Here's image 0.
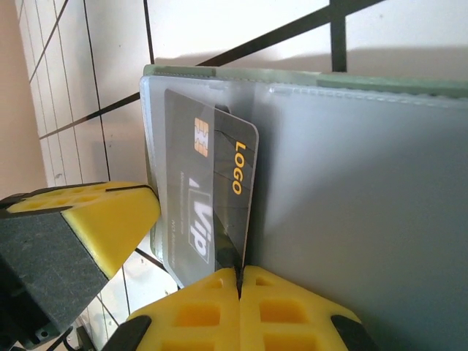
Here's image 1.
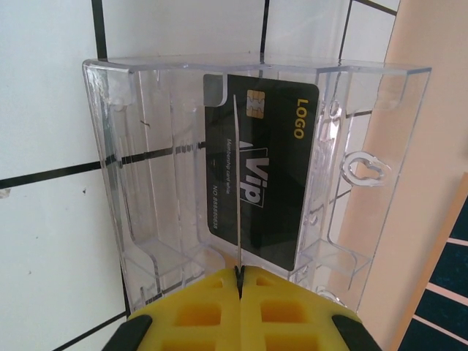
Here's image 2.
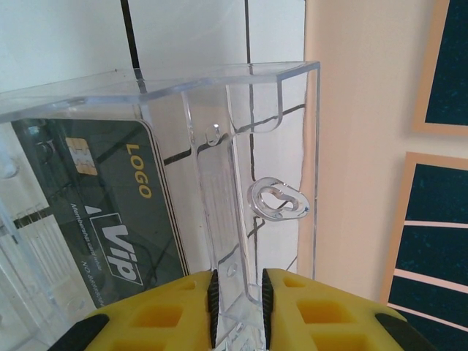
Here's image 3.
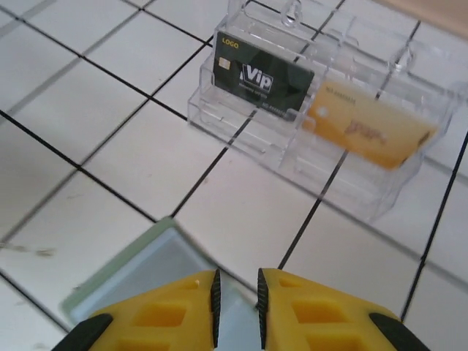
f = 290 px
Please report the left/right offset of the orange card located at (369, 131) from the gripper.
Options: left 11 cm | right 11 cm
right 11 cm
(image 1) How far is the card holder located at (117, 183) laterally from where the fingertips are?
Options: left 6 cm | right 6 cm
left 6 cm
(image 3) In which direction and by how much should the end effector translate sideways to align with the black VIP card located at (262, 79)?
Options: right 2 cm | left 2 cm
right 2 cm
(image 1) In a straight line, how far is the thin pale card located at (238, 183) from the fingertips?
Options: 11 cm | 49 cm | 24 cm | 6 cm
6 cm
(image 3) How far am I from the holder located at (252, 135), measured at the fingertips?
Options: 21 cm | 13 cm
21 cm
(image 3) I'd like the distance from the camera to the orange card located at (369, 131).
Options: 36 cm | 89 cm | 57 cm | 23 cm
23 cm
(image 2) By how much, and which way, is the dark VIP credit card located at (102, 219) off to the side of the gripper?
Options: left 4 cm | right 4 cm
left 4 cm
